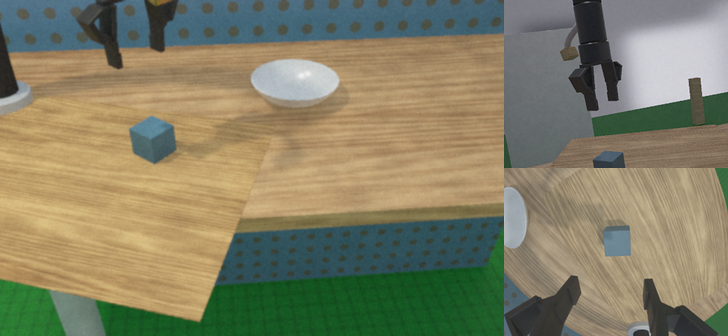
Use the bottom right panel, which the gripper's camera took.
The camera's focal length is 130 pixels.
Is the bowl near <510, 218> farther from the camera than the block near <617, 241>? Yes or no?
Yes.
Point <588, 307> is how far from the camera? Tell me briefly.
0.35 m, roughly.
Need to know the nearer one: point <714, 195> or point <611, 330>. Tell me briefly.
I'd say point <714, 195>.
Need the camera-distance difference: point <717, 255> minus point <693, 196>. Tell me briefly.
My estimate is 0.04 m.
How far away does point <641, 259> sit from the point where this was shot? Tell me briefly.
About 0.27 m from the camera.
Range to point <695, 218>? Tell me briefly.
I'd estimate 0.23 m.
